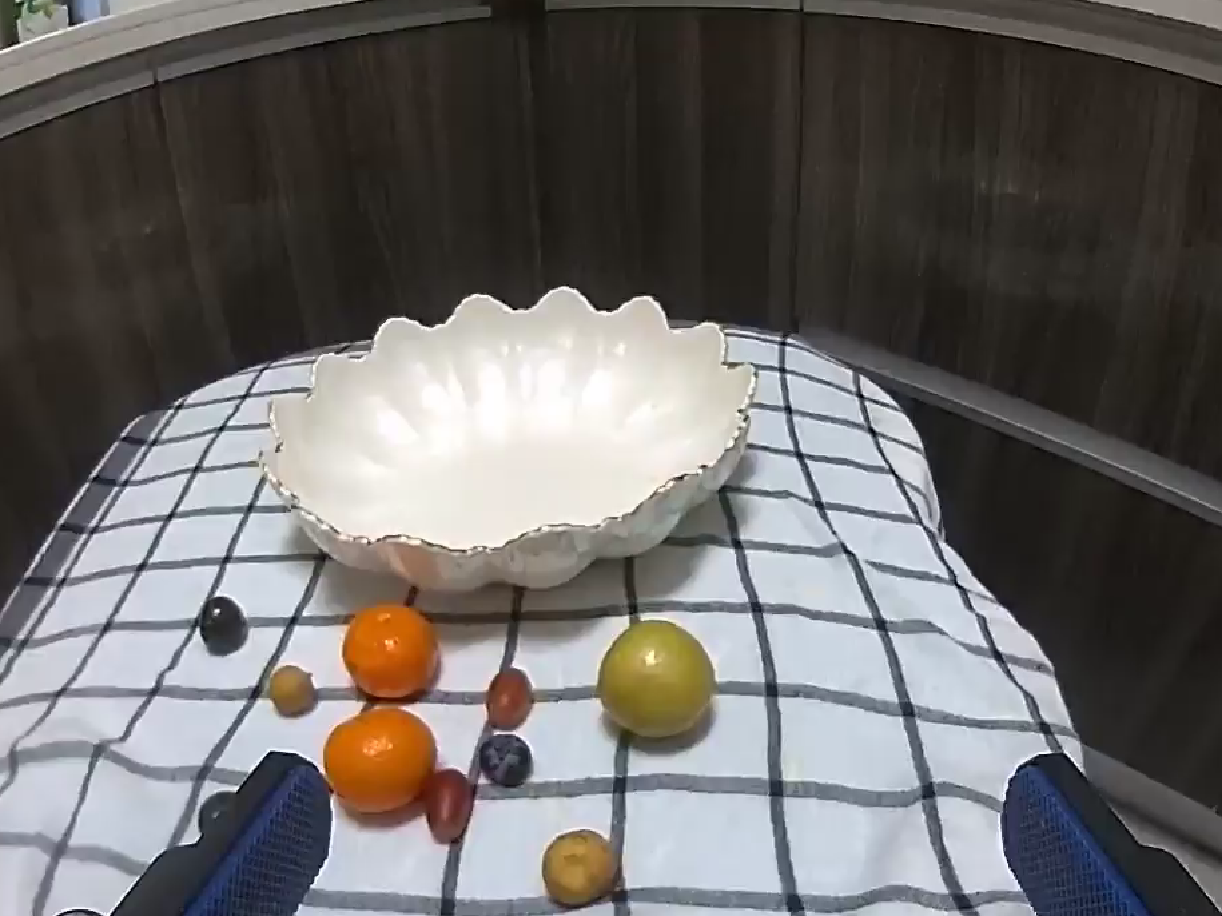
> How broad is the green-yellow round fruit at column 656, row 678? No need to be exact.
46 mm
> Given the green-yellow round fruit at column 656, row 678 and the white scalloped bowl at column 509, row 449, return the one farther from the camera.
the white scalloped bowl
> how far apart the checked cloth at column 789, row 796 and the green-yellow round fruit at column 656, row 678
No need to be exact.
70 mm
